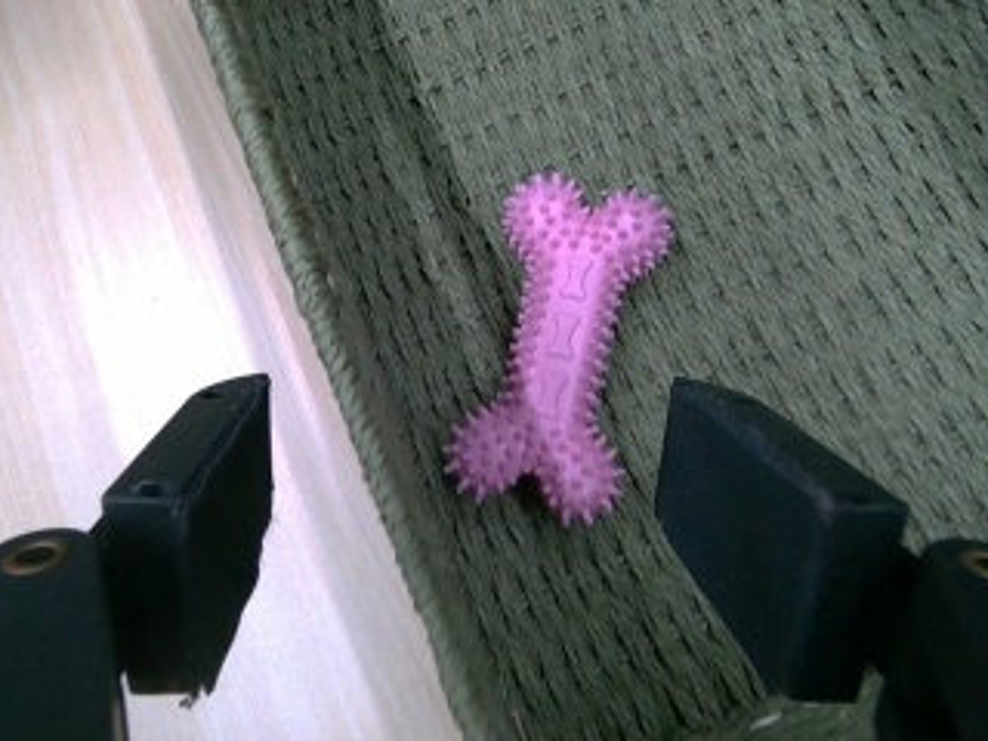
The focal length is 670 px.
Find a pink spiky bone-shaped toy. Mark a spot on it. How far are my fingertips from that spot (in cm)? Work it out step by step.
Where the fingertips would meet: at (453, 409), depth ≈ 11.2 cm
Pink spiky bone-shaped toy: at (557, 362), depth ≈ 22.1 cm
Forward = object depth − fingertip depth = 22.1 − 11.2 = 10.9 cm
Right of the fingertips ≈ 4.3 cm
Down from the fingertips ≈ -0.9 cm
Straight-line distance = √(forward² + right² + down²) = √(10.9² + 4.3² + (-0.9)²) = 11.8 cm
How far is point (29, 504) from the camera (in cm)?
27.2
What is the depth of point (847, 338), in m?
0.24
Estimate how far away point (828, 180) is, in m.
0.25
